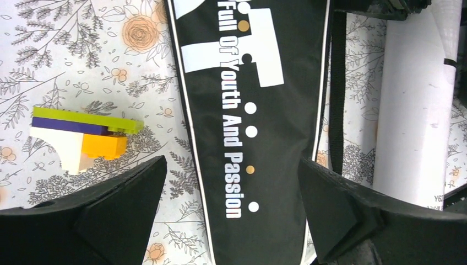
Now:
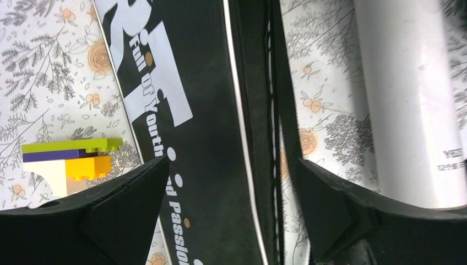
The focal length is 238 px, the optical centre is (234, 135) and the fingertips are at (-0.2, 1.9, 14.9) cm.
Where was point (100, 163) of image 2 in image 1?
[120, 145]
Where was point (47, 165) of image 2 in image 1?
[61, 136]
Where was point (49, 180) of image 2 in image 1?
[59, 151]
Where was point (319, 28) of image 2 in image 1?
[349, 65]
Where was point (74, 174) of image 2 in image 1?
[90, 150]
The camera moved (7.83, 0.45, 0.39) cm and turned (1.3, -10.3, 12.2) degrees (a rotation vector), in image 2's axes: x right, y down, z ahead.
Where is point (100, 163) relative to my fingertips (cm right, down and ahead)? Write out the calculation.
In image 1: (120, 145)
Lens distortion: small
With the camera's turn undone = (120, 145) rotated by (-1.3, 10.3, -12.2) degrees = (173, 168)
Disparity in x = 173 - 100 = 73 px
Pixels from centre = 173 - 234 = -61 px
Depth = (focal length × move right - pixels from centre × move ahead) / disparity = (238 × 7.83 - (-61) × 0.39) / 73 = (1863.54 - (-23.79)) / 73 = 1887.33 / 73 = 25.9 cm
Right of the camera ≈ -14.8 cm
Down from the camera ≈ 3.1 cm
Offset = (right, down, depth) - fingertips = (-14.8, 3.1, 25.9) - (-0.2, 1.9, 14.9) = (-14.6, 1.2, 11.0) cm
Would closing now pinch that exact spot? no
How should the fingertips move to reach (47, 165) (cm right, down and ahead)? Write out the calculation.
In image 1: (61, 136)
Lens distortion: small
With the camera's turn undone = (61, 136) rotated by (-1.3, 10.3, -12.2) degrees = (123, 170)
Disparity in x = 123 - 47 = 76 px
Pixels from centre = 123 - 234 = -111 px
Depth = (focal length × move right - pixels from centre × move ahead) / disparity = (238 × 7.83 - (-111) × 0.39) / 76 = (1863.54 - (-43.29)) / 76 = 1906.83 / 76 = 25.1 cm
Right of the camera ≈ -20.1 cm
Down from the camera ≈ 3.3 cm
Offset = (right, down, depth) - fingertips = (-20.1, 3.3, 25.1) - (-0.2, 1.9, 14.9) = (-19.9, 1.4, 10.2) cm
Would closing now pinch that exact spot? no
